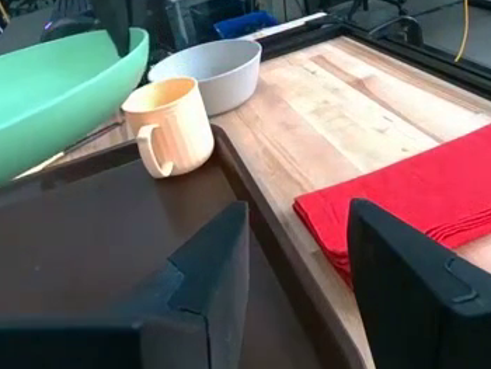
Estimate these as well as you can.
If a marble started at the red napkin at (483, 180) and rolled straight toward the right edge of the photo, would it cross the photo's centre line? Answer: no
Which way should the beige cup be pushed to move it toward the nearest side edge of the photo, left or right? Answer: left
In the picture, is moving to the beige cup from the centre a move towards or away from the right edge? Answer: away from
